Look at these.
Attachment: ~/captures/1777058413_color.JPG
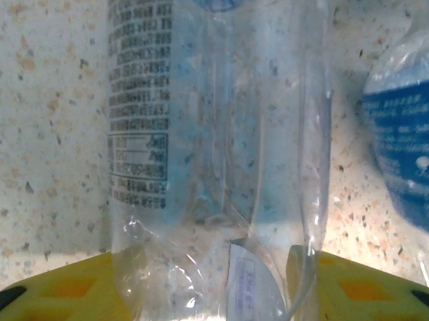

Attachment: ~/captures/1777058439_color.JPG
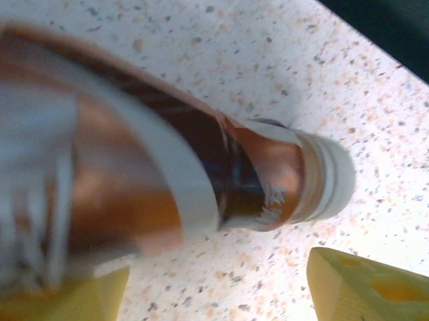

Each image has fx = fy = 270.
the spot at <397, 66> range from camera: 14.6 centimetres
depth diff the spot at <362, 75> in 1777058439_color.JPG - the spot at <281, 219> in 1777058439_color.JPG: 5.2 centimetres
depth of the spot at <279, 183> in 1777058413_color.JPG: 10.5 centimetres
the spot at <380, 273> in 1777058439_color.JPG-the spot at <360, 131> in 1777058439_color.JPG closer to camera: The spot at <380, 273> in 1777058439_color.JPG
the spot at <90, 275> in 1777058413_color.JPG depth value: 7.0 centimetres
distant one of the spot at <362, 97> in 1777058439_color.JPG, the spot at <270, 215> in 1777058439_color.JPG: The spot at <362, 97> in 1777058439_color.JPG
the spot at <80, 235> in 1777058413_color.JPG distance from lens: 10.0 centimetres
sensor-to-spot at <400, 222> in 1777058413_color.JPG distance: 11.2 centimetres
